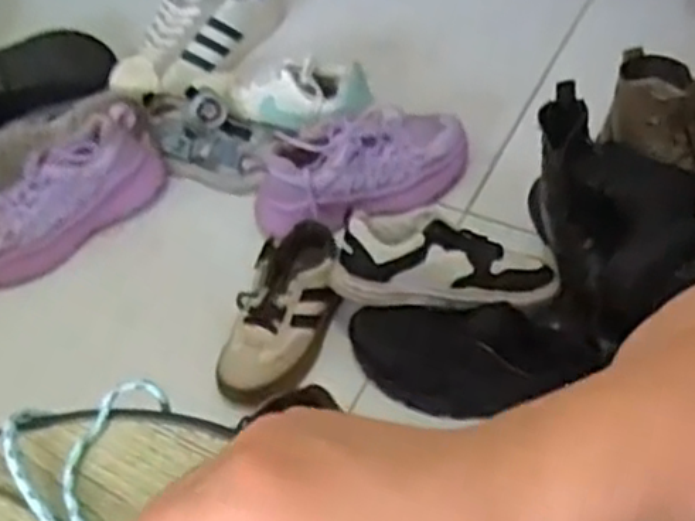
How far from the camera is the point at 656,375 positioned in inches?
11.67

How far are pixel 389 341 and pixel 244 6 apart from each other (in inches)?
22.50

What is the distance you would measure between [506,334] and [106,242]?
1.502 ft

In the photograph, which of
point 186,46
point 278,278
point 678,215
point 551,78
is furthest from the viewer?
point 551,78

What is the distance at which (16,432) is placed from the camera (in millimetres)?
413

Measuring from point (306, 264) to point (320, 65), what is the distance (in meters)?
0.28

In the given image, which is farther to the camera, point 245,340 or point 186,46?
point 186,46

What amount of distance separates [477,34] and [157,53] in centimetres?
53.2

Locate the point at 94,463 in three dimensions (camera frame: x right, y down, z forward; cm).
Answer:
(-11.1, 8.9, 40.6)

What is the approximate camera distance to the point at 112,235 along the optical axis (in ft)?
3.33

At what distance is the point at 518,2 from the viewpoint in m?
1.37

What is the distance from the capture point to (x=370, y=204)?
1.01 metres

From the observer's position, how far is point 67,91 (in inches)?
47.24

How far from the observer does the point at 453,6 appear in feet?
4.68

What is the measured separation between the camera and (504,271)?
0.88 m

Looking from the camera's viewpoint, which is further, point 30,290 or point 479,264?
point 30,290

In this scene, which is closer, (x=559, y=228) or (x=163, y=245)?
(x=559, y=228)

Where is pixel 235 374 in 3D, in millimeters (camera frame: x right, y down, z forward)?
(-107, 109, 883)

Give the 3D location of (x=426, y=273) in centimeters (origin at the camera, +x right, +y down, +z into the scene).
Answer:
(7.6, 1.3, 87.1)

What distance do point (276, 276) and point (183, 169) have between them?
24.9cm

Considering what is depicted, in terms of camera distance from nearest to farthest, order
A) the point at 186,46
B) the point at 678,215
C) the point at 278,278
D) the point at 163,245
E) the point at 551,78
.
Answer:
the point at 678,215 < the point at 278,278 < the point at 163,245 < the point at 186,46 < the point at 551,78

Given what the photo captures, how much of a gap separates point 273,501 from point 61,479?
18.2 centimetres

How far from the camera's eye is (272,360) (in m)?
0.88
